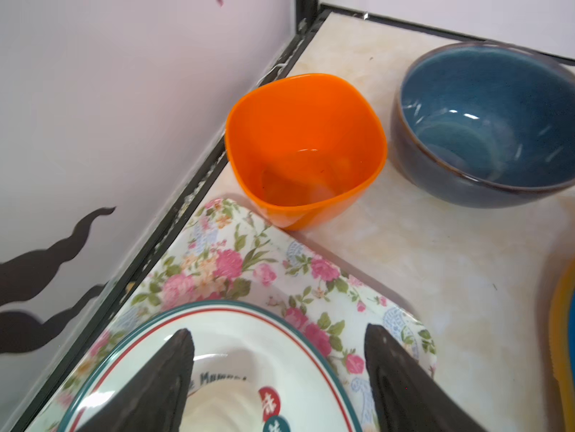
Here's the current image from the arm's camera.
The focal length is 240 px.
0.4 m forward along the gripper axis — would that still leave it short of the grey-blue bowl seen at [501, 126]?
no
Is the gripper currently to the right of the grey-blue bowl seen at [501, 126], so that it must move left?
no
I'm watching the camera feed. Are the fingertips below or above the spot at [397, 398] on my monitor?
above
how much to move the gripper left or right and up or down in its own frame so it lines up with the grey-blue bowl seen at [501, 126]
0.212 m to the right, 0.049 m up
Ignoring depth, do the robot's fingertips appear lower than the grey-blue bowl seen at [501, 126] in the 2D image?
yes
